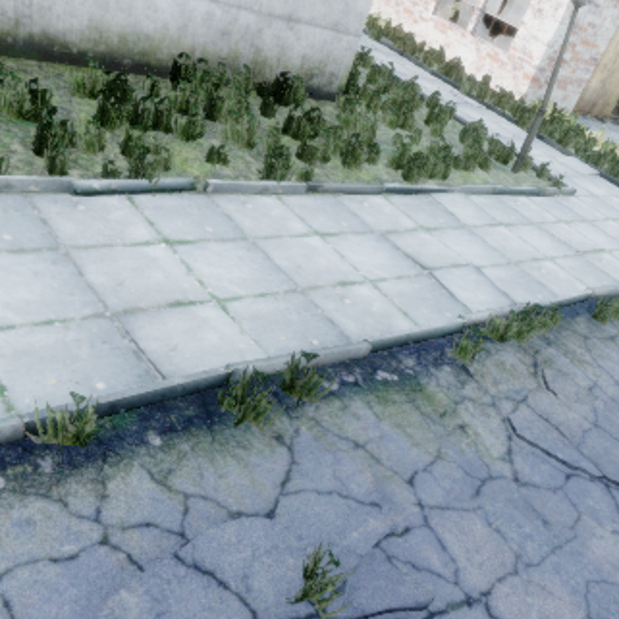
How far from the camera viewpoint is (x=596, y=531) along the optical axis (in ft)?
15.5

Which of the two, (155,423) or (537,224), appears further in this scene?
(537,224)

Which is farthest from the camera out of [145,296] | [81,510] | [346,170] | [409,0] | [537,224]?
[409,0]

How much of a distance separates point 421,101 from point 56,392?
40.8ft

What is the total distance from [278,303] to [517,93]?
57.3ft

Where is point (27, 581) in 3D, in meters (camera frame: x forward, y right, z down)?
(3.20, -1.45, 1.42)

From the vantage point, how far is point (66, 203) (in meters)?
6.46

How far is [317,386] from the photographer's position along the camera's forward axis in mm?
4929

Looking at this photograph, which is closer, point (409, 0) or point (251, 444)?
point (251, 444)

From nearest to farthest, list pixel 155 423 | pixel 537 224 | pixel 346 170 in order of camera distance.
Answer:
pixel 155 423, pixel 346 170, pixel 537 224

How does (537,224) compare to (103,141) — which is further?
(537,224)

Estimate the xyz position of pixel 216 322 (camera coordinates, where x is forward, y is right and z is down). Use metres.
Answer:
(5.50, -0.79, 0.14)

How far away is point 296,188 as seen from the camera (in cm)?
840

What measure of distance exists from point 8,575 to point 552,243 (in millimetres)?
9312

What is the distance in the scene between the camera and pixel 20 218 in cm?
599

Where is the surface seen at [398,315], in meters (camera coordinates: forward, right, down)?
(6.64, 0.98, 0.09)

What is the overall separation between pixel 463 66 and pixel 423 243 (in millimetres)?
14677

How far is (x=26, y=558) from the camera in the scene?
3.30 meters

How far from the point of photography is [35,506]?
3574 mm

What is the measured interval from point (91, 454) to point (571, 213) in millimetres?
10829

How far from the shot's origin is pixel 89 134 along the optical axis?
24.3ft

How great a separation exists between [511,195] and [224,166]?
5942 mm

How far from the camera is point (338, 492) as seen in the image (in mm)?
4203
